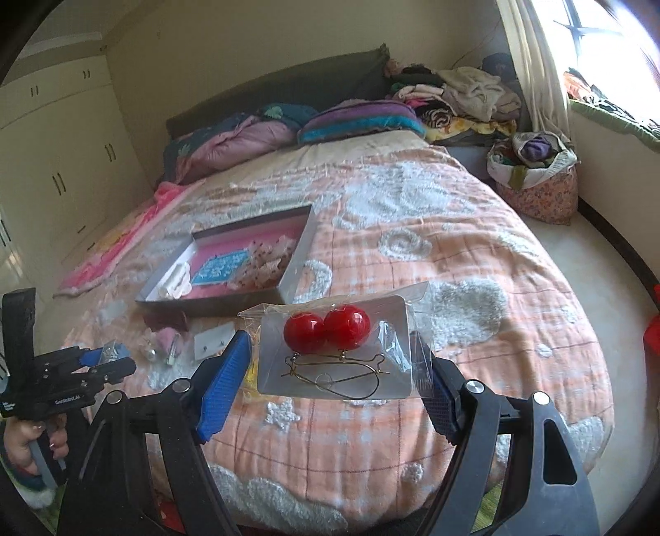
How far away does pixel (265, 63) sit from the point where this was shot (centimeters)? 167.4 cm
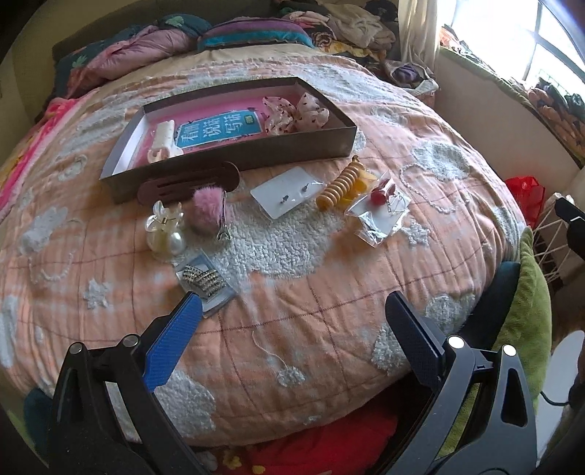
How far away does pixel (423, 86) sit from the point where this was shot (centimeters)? 106.5 cm
